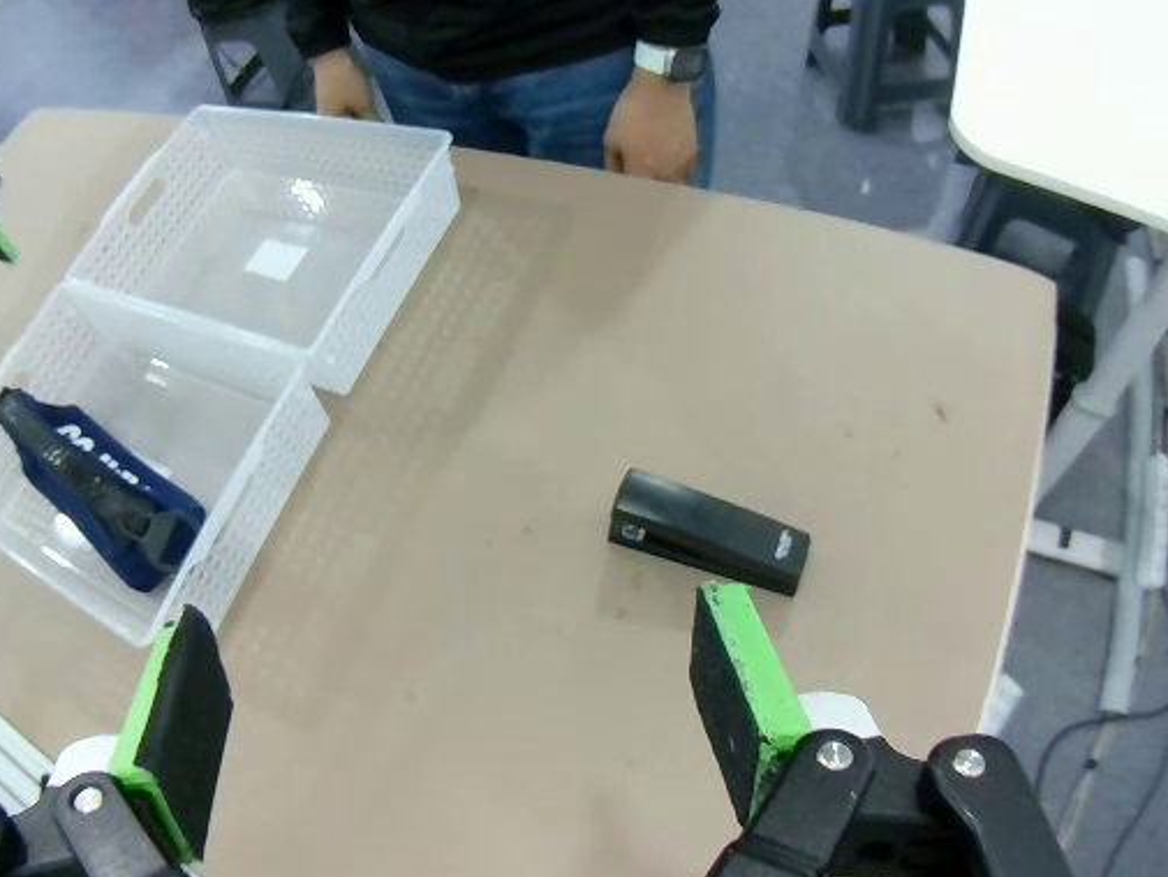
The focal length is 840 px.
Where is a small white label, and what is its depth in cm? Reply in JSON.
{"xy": [274, 260], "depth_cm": 68.2}
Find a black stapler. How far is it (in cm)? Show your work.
Location: (664, 517)
Edges: (614, 502), (803, 565)
Span in pixels = √((803 - 614)² + (565 - 502)²) = 199 px
Actual span ≈ 11.2 cm
Depth = focal length × actual span / span in pixels = 840 × 11.2 / 199 = 47.3 cm
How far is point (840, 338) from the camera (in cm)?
54.7
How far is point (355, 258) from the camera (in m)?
0.663
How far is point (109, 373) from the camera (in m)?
0.661
